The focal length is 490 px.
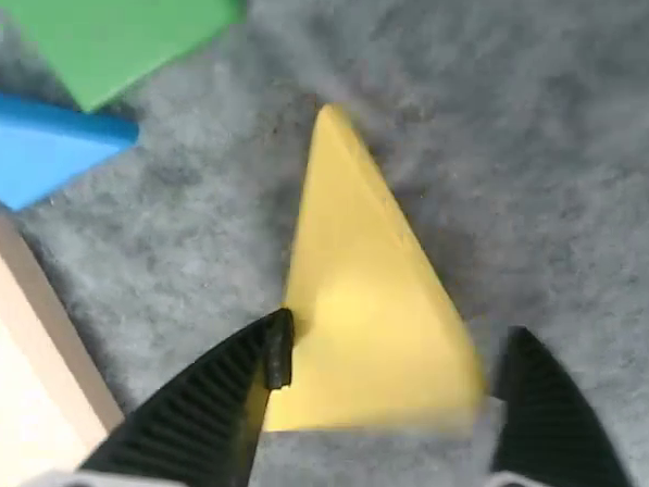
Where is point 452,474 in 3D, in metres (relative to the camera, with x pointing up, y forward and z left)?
(-0.073, 0.158, -0.041)

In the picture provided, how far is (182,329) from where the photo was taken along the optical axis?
126 millimetres

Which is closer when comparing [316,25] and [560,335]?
[316,25]

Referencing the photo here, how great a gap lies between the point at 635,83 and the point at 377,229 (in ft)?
0.169

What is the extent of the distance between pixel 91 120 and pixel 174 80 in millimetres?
17

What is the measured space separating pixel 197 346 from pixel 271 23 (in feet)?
0.271

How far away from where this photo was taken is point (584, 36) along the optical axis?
0.084 meters

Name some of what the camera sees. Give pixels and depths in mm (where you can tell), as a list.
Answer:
- grey mat (535, 152): 96 mm
- pale blue triangle (33, 140): 89 mm
- green square (111, 27): 76 mm
- yellow triangle (359, 294)
- tray (13, 347): 130 mm

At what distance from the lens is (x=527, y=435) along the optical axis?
0.085 meters

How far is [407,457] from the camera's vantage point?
154mm

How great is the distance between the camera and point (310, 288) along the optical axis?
111mm

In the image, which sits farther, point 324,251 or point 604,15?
point 324,251

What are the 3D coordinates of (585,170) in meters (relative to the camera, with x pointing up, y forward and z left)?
(0.014, 0.097, -0.050)

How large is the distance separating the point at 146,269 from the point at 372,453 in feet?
0.297

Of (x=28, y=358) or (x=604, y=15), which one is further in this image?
(x=28, y=358)

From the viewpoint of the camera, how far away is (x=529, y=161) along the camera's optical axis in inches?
3.81

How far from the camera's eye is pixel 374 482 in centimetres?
16.2

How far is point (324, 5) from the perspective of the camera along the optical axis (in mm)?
82
